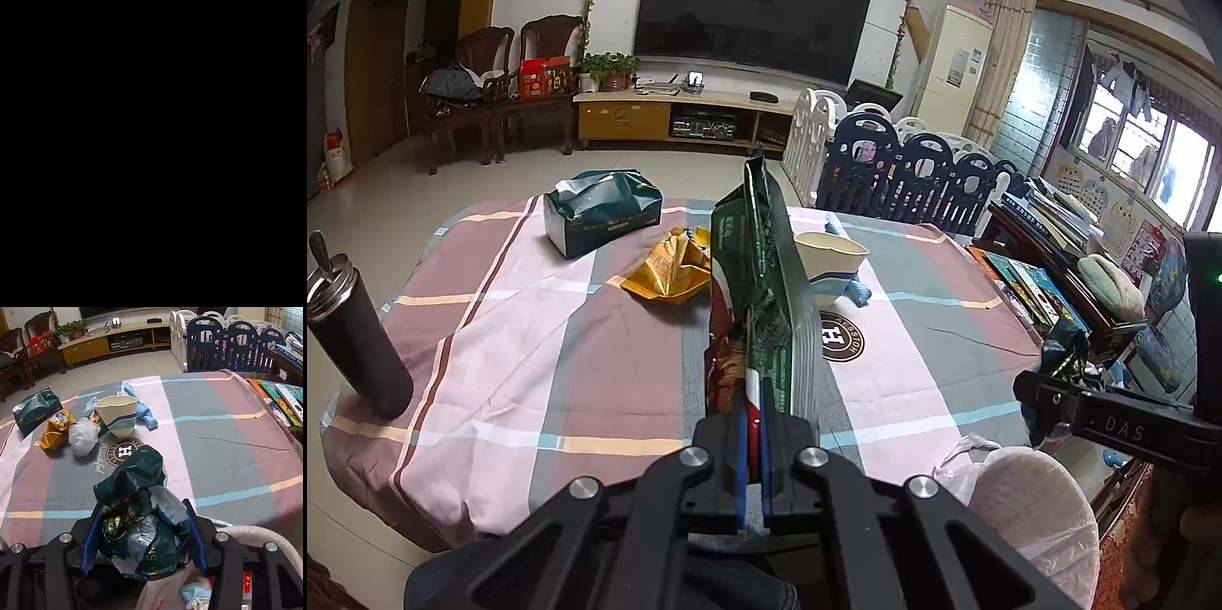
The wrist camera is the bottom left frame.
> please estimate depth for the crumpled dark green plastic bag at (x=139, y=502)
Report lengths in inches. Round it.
4 inches
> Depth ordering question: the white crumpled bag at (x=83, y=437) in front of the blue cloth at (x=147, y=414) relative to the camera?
Yes
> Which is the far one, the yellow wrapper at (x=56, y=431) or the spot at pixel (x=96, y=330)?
The spot at pixel (x=96, y=330)
